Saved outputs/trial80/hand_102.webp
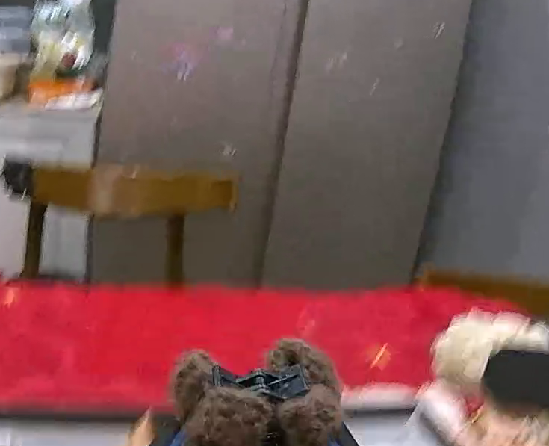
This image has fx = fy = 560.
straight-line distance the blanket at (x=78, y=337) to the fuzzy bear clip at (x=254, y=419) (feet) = 1.2
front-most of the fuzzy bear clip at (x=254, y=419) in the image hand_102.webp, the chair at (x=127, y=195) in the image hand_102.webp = fuzzy bear clip
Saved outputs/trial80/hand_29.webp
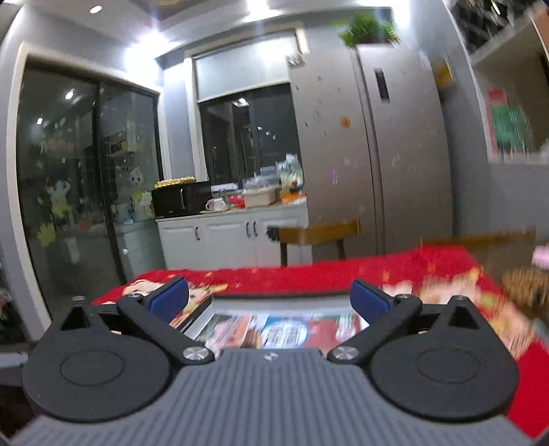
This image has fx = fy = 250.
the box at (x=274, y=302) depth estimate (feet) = 1.5
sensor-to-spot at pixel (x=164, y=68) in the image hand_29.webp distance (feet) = 7.7
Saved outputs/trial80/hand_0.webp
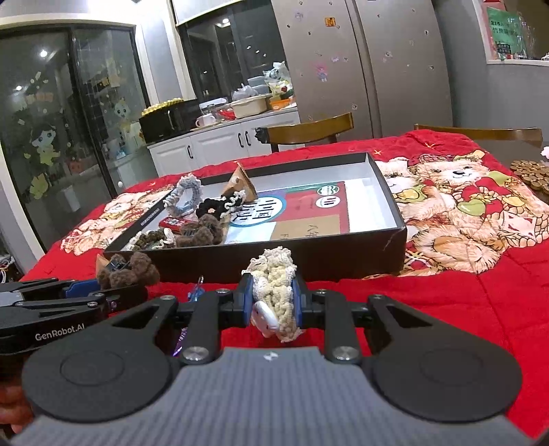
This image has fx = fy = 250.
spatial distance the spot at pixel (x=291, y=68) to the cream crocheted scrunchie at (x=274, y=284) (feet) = 4.5
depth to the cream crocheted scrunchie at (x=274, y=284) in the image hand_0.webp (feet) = 0.4
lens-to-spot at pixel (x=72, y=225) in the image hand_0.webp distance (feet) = 4.6
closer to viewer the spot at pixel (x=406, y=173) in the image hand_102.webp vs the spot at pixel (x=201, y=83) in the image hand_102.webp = spot at pixel (x=201, y=83) in the image hand_102.webp
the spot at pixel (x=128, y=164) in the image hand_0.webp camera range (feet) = 6.6
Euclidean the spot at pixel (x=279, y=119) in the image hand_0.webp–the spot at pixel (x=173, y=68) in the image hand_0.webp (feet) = 4.2
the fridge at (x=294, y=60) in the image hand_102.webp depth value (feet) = 4.5
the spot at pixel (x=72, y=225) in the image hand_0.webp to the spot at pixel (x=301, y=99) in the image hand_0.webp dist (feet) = 5.7
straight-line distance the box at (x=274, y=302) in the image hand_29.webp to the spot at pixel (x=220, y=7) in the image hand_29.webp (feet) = 7.8
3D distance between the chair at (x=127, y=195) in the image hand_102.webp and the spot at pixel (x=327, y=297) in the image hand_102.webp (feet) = 1.8
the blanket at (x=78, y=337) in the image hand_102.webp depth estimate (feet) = 1.5
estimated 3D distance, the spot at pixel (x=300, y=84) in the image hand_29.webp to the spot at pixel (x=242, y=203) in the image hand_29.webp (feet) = 3.6
